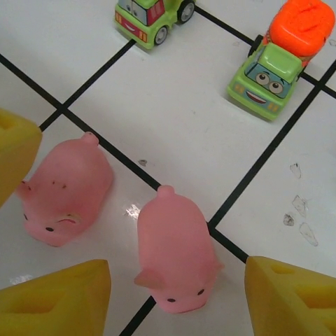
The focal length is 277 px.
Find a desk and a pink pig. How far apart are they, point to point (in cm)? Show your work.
Desk: at (177, 105), depth ≈ 14.9 cm
Pink pig: at (176, 252), depth ≈ 10.2 cm
Offset across the image ≈ 6.5 cm
Depth offset = 14.9 - 10.2 = 4.7 cm
Total distance = sqrt(offset across the image^2 + depth offset^2) = sqrt(6.5^2 + 4.7^2) = 8.0 cm
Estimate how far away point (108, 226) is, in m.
0.130
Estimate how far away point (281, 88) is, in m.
0.125
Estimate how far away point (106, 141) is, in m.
0.143
